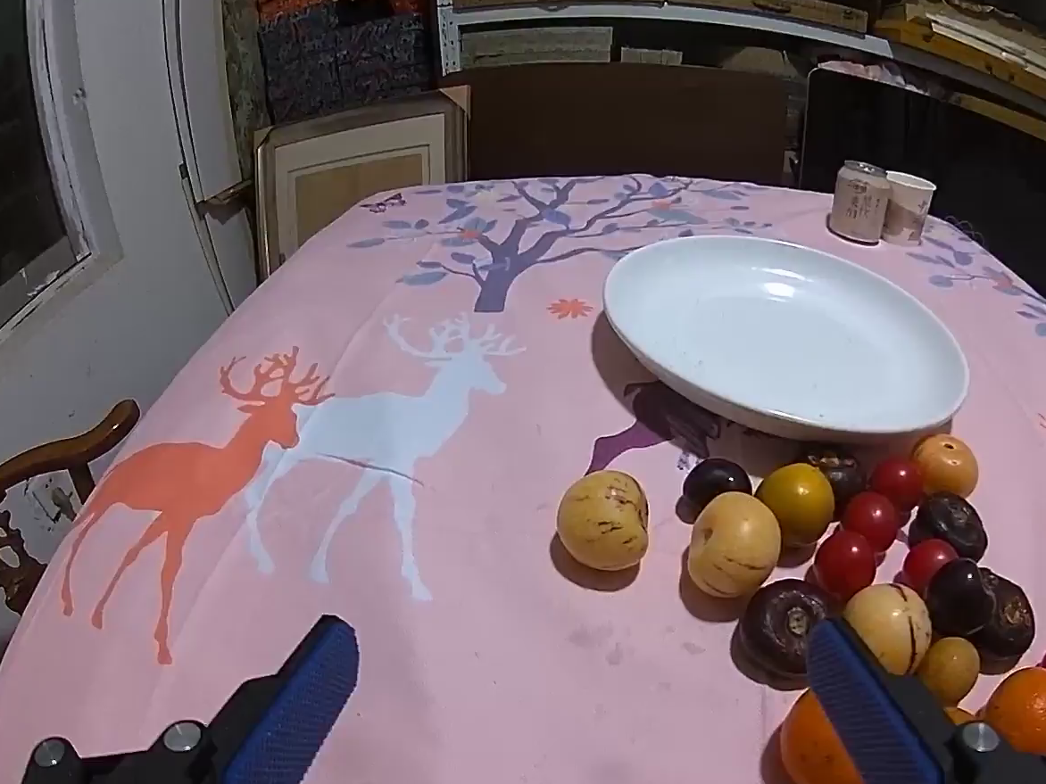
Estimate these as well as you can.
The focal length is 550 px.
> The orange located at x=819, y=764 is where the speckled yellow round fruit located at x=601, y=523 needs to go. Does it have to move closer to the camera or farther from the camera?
closer
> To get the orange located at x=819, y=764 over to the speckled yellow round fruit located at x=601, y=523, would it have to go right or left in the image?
left
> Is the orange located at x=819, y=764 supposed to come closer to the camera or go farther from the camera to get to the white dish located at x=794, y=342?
farther
